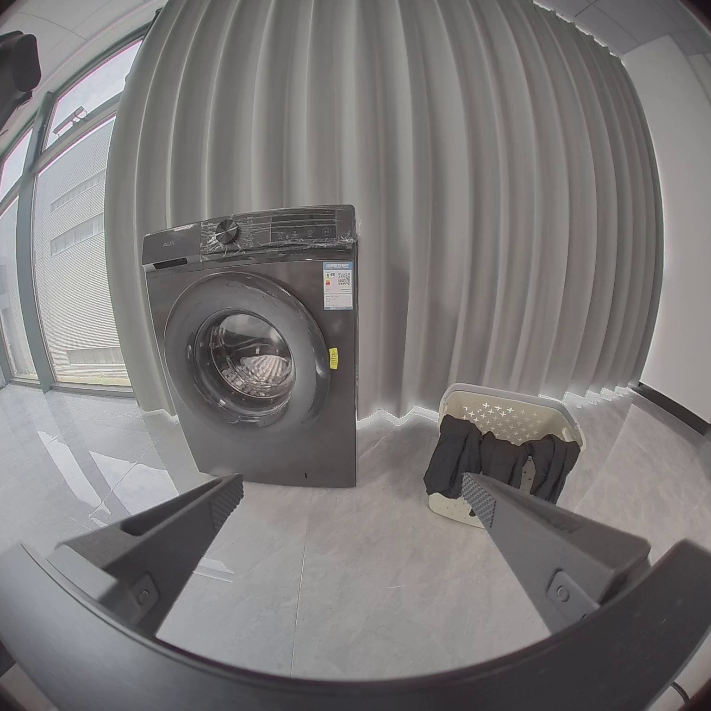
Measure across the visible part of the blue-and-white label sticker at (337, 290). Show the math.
Real size ≈ 11.0 cm
Opposite edges: (337, 261), (338, 309)
Size in the image = √((338 − 337)² + (309 − 261)²) = 48 px
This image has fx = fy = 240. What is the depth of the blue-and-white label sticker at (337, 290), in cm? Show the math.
Distance = focal length × real size ÷ size in the image = 240 × 11.0 ÷ 48 = 55.0 cm
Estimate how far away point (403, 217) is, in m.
0.85
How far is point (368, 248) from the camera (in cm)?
89.3
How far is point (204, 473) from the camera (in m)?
0.76
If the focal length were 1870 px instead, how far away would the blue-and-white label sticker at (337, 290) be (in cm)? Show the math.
Distance = focal length × real size ÷ size in the image = 1870 × 11.0 ÷ 48 = 428.5 cm
